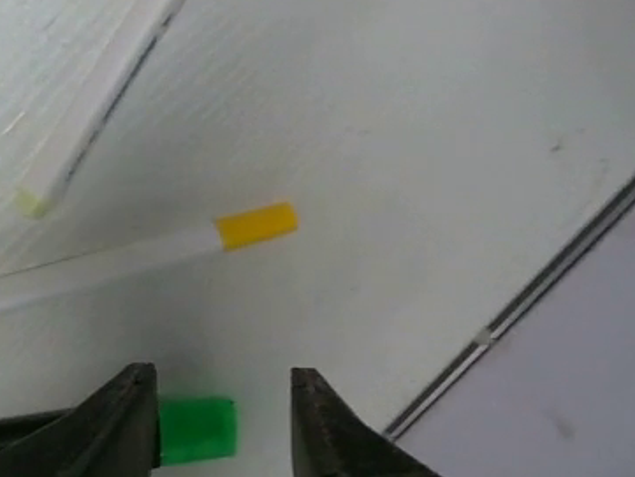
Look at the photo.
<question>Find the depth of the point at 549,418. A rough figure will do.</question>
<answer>36 centimeters.</answer>
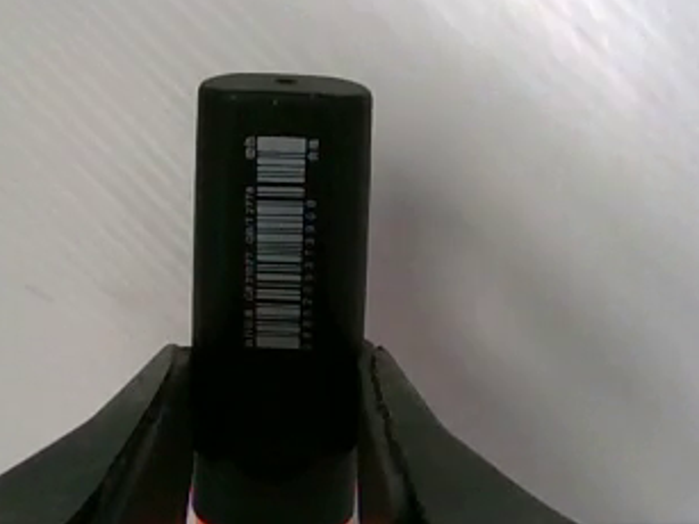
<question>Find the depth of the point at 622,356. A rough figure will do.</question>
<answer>22 centimeters.</answer>
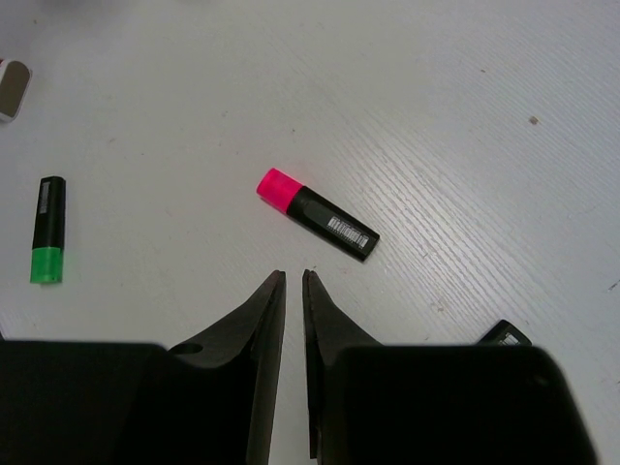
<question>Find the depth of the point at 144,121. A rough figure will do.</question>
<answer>37 centimeters.</answer>
